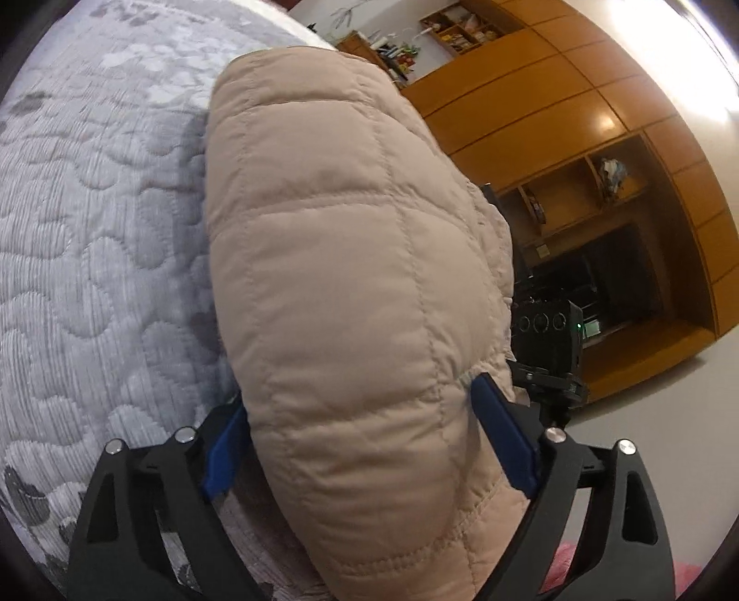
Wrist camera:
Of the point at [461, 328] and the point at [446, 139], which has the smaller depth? point at [461, 328]
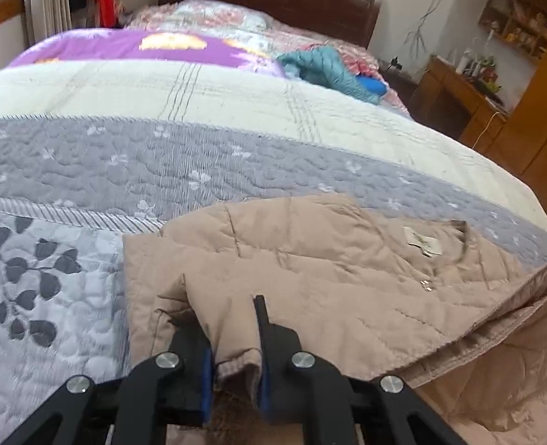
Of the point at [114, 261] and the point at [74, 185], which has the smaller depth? point at [114, 261]
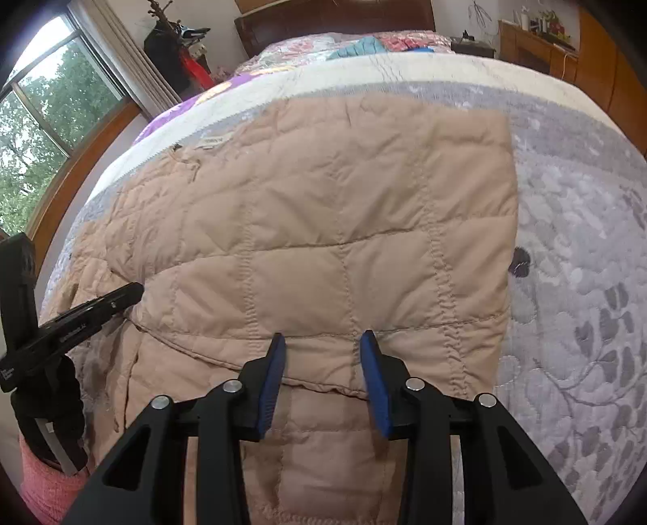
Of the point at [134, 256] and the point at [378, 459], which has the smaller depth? point at [378, 459]
